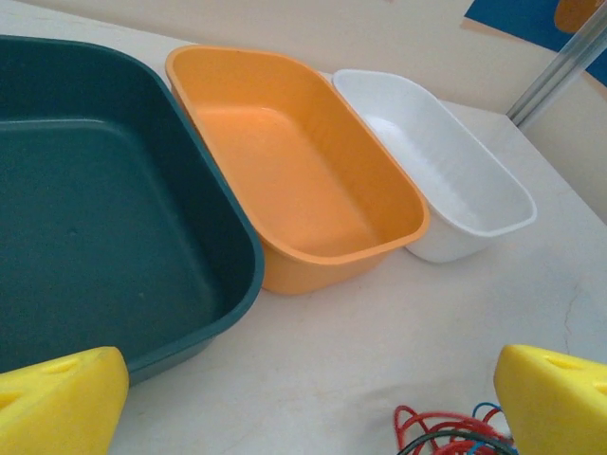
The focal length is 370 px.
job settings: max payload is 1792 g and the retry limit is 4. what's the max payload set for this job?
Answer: the max payload is 1792 g.
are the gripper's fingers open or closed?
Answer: wide open
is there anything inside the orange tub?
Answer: no, the orange tub is empty.
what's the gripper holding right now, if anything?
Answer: it isn't holding anything.
If you stretched a string from the spot at pixel (75, 98) straight to the spot at pixel (290, 169), how long would it be, in centimeters? No need to be exact.
Answer: 19
depth from camera for the orange tub at (285, 171)
[centimeters] No need to be exact.
Answer: 36
depth of the white tub at (446, 180)
[centimeters] No need to be exact.
Answer: 46
I'd like the distance from the camera to the spot at pixel (393, 186). [centimeters] No need to be exact.
Answer: 33
